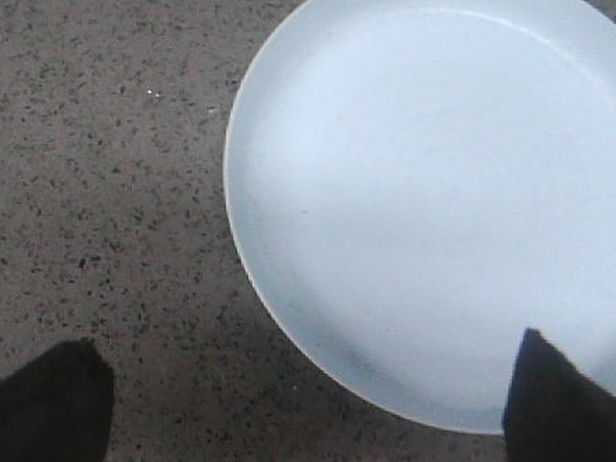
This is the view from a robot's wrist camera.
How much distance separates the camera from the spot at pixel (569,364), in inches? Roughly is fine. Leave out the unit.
4
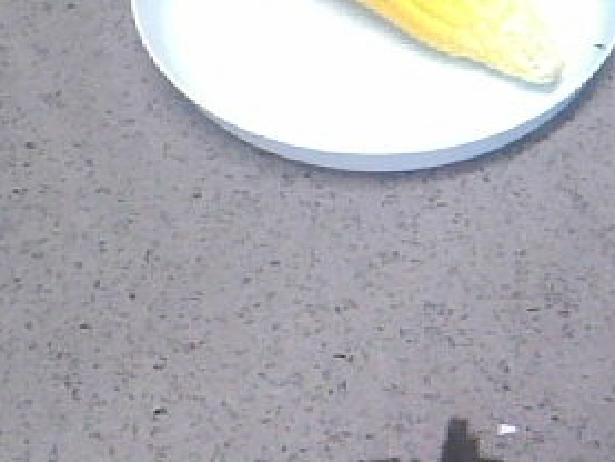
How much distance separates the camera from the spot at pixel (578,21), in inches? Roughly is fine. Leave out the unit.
16
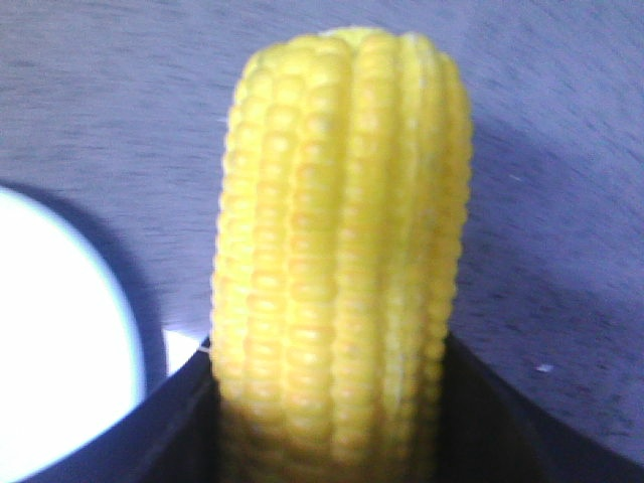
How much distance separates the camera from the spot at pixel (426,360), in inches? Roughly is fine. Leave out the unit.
3
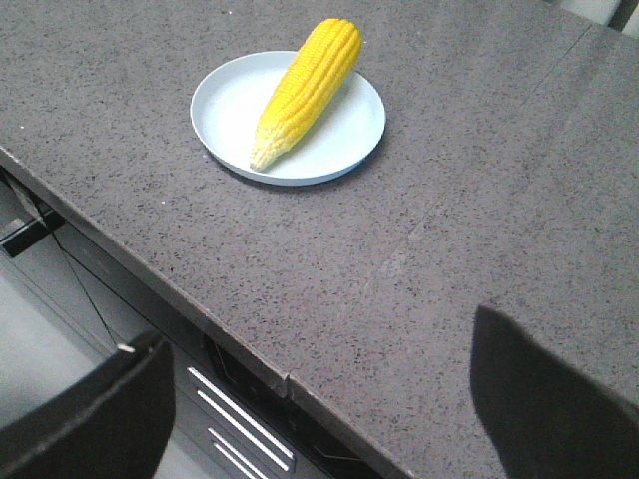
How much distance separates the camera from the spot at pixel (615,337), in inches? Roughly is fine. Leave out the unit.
14
